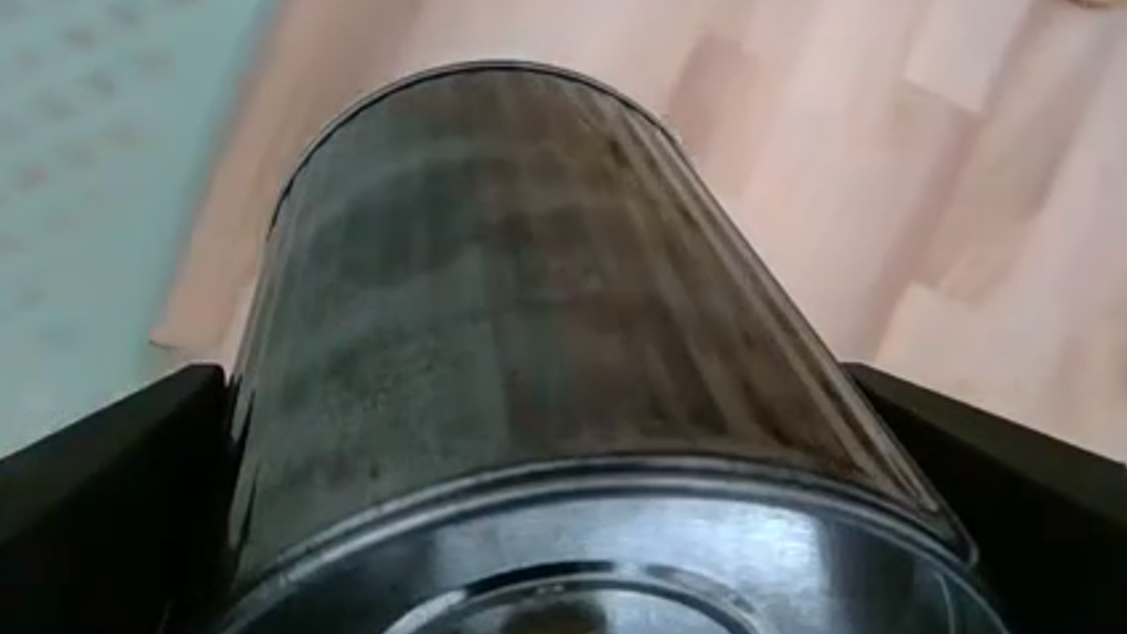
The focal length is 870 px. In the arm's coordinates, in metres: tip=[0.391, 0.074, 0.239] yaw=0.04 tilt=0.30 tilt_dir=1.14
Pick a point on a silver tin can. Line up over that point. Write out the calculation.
Silver tin can: pixel (592, 523)
Spot straight below the gripper: (534, 411)
Offset right in the image ≈ -0.005 m, after correcting for the viewing angle (in raw pixels, the point is right of the landing spot)
Offset up in the image ≈ 0.002 m
Image right, in the arm's axes = (cos(yaw), sin(yaw)) = (cos(0.04), sin(0.04)) = (0.999, 0.040)
Image up, in the arm's axes = (-sin(yaw), cos(yaw)) = (-0.040, 0.999)
Move = offset right * image right + offset up * image up = -0.005 * (0.999, 0.040) + 0.002 * (-0.040, 0.999) = (-0.005, 0.002) m
Target = tip + move = (0.391, 0.074) + (-0.005, 0.002) = (0.386, 0.076) m
Distance to move = sqrt((-0.005)^2 + 0.002^2) = 0.005 m
Lined up before the move (within 0.02 m)? 0.005 < 0.02, so yes
